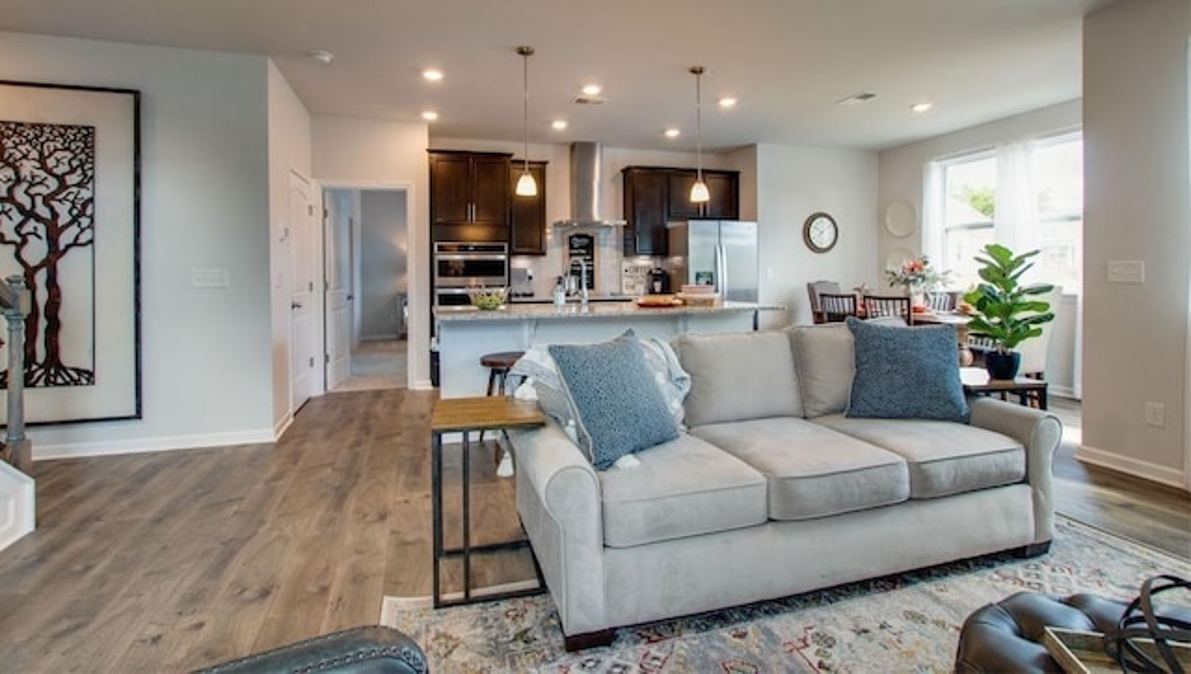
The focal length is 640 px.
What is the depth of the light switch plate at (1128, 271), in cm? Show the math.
Opposite edges: (1107, 271), (1145, 271)
Physical span: about 21.3 cm
Apparent span = 1145 - 1107 = 38 px
Distance from the camera = focal length * physical span / apparent span = 640 * 21.3 / 38 = 358.7 cm
